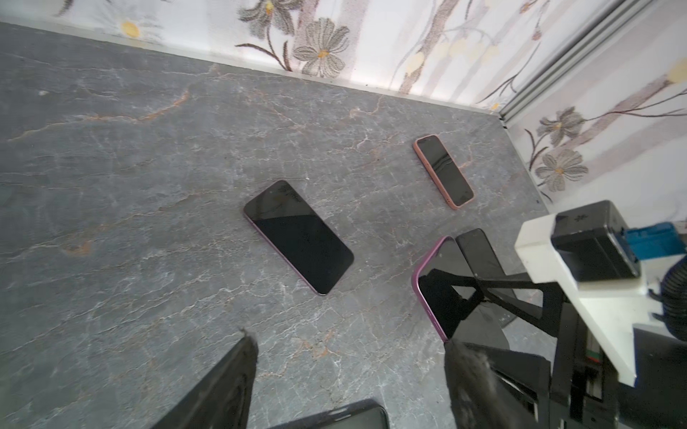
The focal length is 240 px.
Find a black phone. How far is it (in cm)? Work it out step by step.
Position in the image: (280, 213)
Endpoints: (260, 193), (339, 278)
Size in pixels = sqrt((339 - 260)**2 + (278 - 193)**2) = 116 px
True size ~ 14.4 cm
Distance = focal length * true size / size in pixels = 240 * 14.4 / 116 = 29.8 cm
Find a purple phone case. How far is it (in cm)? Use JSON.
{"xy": [435, 247], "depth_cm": 24.2}
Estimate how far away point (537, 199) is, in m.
0.588
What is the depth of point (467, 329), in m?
0.227
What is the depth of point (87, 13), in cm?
32.2
